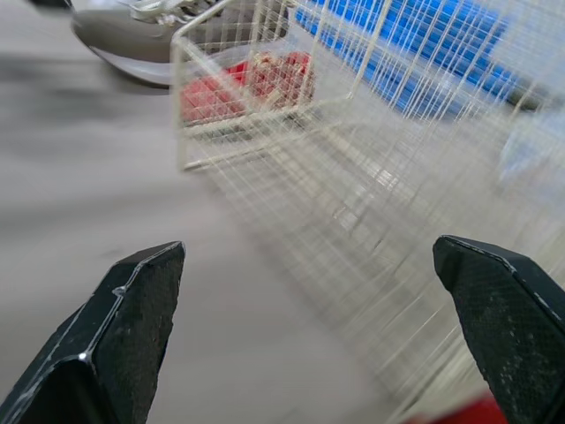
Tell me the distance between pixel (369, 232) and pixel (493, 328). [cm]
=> Around 21.0 centimeters.
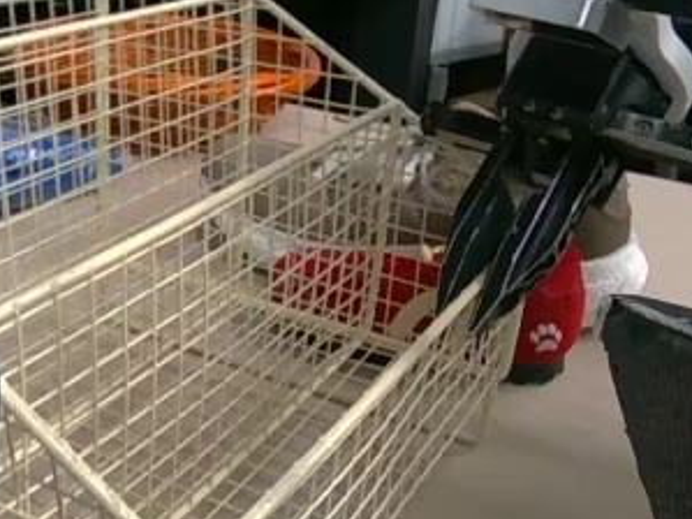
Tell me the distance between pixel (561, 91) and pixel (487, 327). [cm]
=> Around 8.8 centimeters.
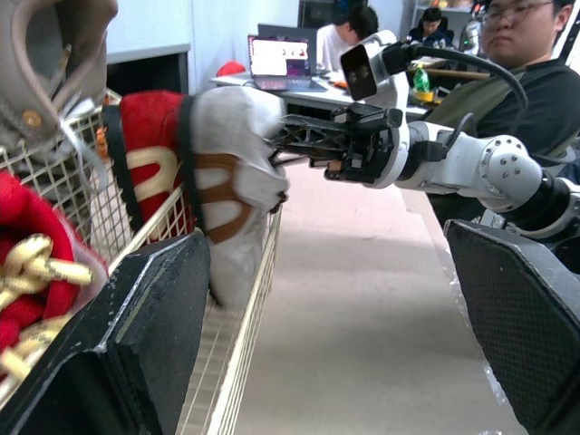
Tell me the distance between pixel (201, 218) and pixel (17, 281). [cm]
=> Around 14.7 centimeters.
